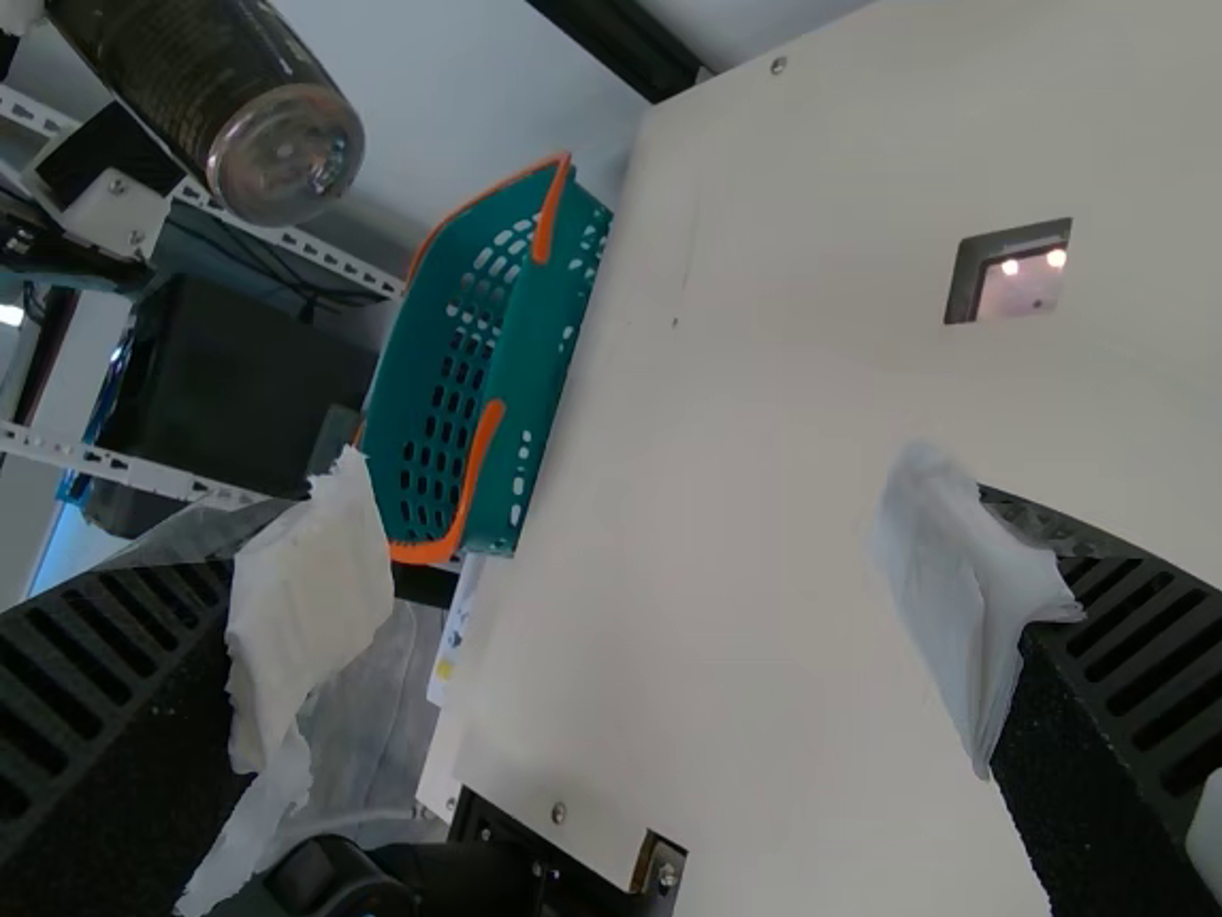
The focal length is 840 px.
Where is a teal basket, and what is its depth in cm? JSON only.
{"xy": [429, 463], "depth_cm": 89.0}
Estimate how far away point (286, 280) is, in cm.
121.6
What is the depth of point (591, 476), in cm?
65.1
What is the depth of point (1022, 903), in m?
0.34
